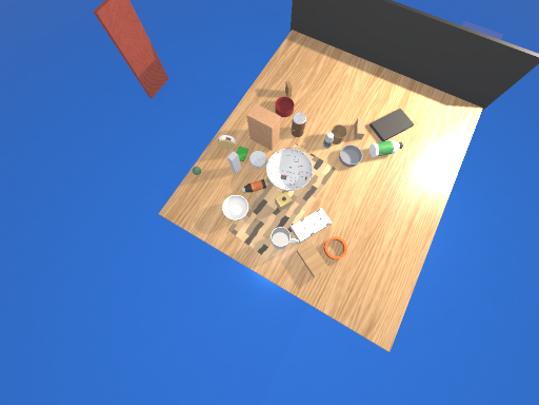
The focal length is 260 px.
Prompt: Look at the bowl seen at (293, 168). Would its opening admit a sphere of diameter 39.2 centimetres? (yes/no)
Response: no

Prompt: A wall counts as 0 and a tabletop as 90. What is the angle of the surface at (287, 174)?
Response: ~90°

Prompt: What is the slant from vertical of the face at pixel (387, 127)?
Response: ~90°

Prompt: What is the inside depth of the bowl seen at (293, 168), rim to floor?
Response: ~6.8 centimetres

